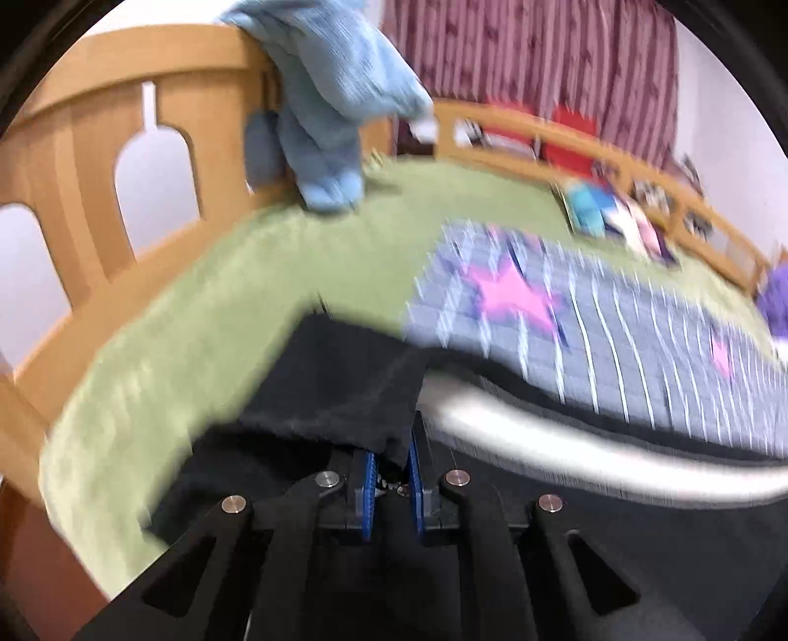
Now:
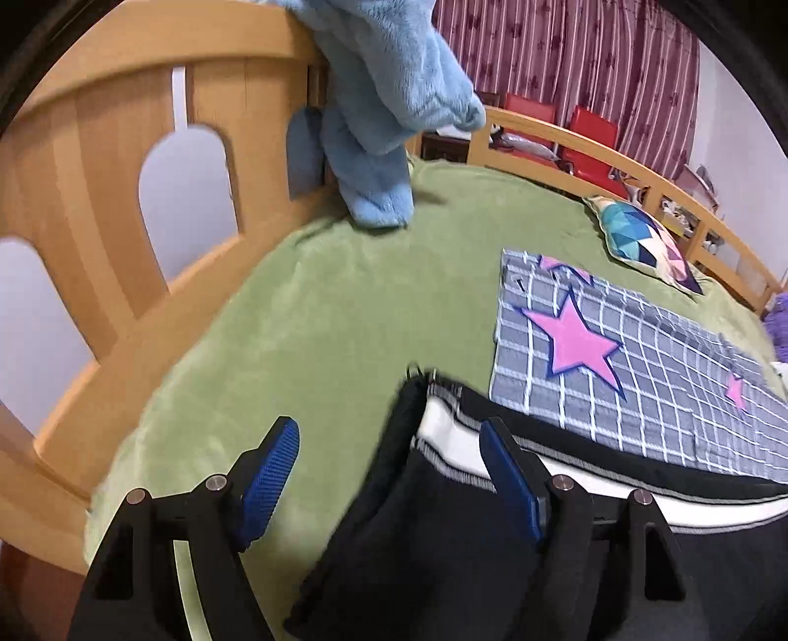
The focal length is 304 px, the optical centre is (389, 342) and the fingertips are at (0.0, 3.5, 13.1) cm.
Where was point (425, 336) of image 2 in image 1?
[349, 289]
